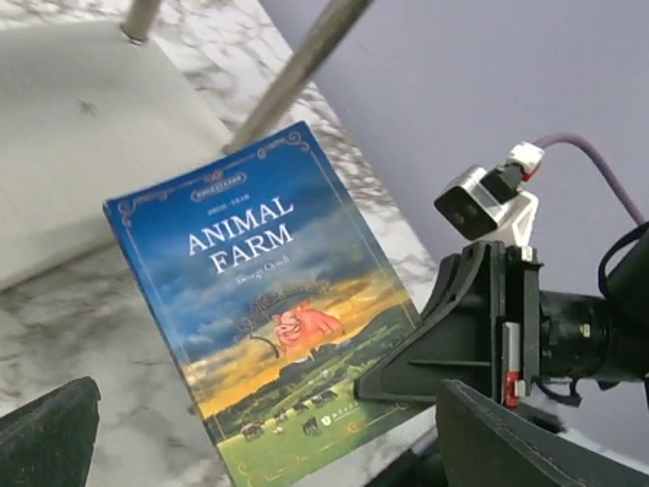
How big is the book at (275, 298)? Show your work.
Physical size ≈ 19.8 cm
Edges: (211, 164), (349, 450)
Size in the image = √((349 − 211)² + (450 − 164)²) = 318 px
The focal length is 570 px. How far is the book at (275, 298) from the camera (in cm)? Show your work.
Depth = focal length × physical size / size in the image = 570 × 19.8 / 318 = 35.5 cm
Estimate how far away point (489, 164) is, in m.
0.73
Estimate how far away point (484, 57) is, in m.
0.69
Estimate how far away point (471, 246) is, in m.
0.34
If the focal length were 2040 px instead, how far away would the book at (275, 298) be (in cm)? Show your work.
Depth = focal length × physical size / size in the image = 2040 × 19.8 / 318 = 127.0 cm
